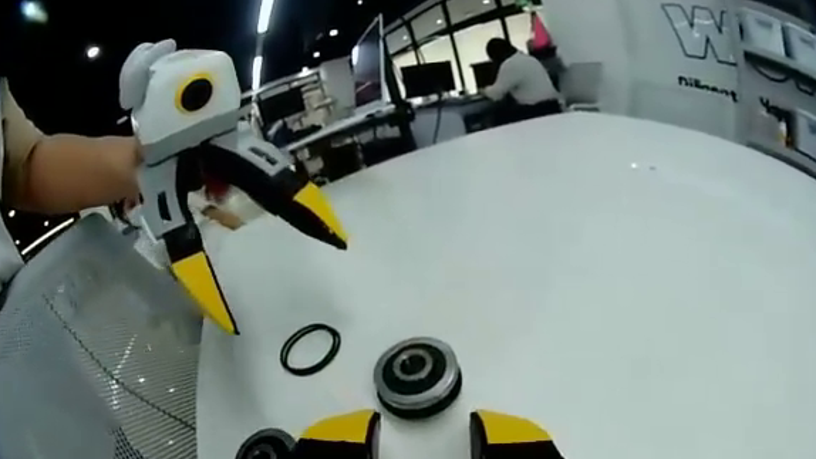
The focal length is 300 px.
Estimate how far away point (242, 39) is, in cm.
244.4
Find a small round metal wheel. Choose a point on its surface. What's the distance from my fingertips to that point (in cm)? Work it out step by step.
Where the fingertips would meet: at (434, 402), depth: about 12.5 cm
Small round metal wheel: at (417, 373), depth: about 13.8 cm
Forward = object depth - fingertip depth = 13.8 - 12.5 = 1.3 cm
Right of the fingertips: about -0.8 cm
Down from the fingertips: about -1.0 cm
Straight-line distance = sqrt(forward^2 + right^2 + down^2) = sqrt(1.3^2 + (-0.8)^2 + (-1.0)^2) = 1.8 cm
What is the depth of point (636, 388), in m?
0.115
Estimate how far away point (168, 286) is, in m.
0.254
